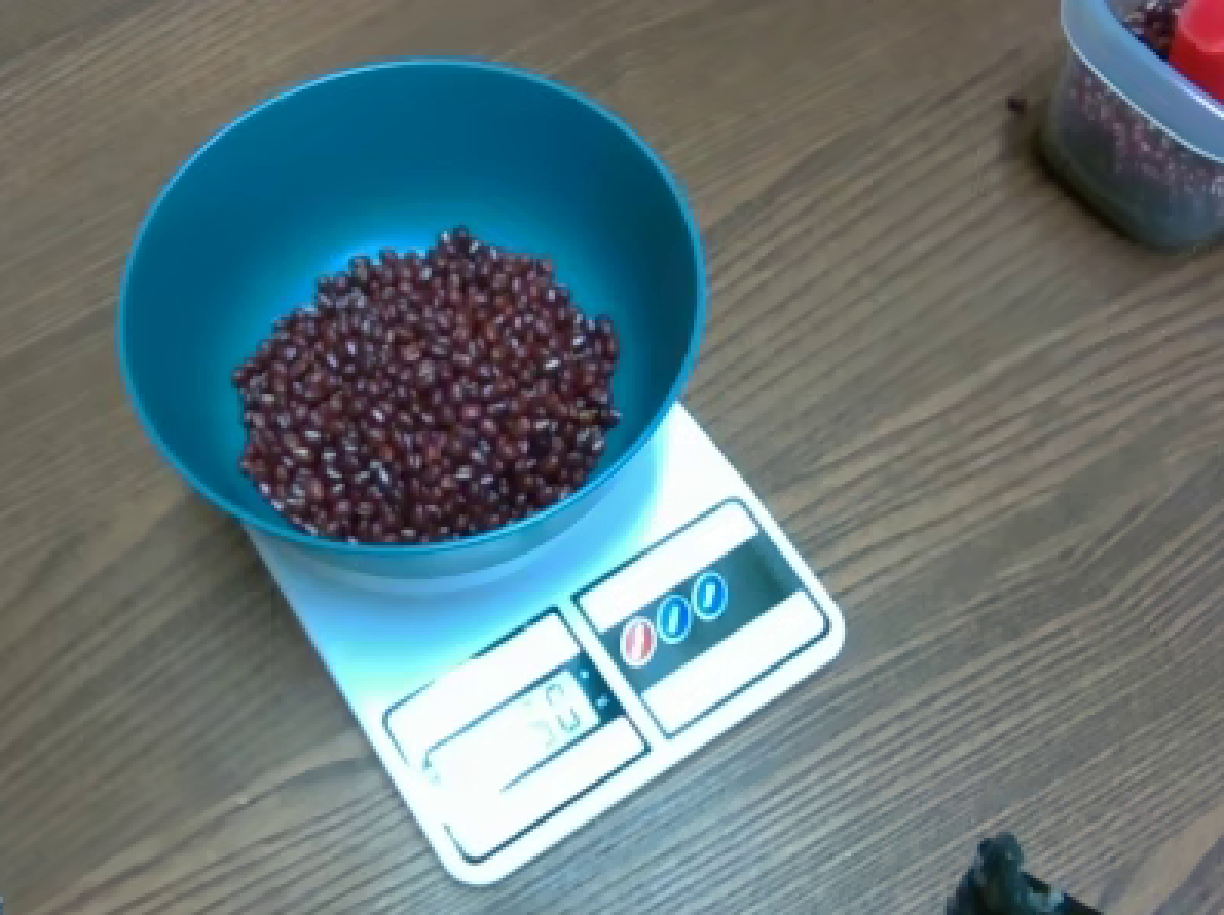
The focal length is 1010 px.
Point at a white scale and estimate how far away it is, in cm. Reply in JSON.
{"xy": [544, 676], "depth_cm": 32.4}
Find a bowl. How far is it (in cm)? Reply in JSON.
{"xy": [411, 149], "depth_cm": 33.8}
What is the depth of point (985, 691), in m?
0.332
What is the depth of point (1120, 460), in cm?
36.0
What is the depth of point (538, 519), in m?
0.263
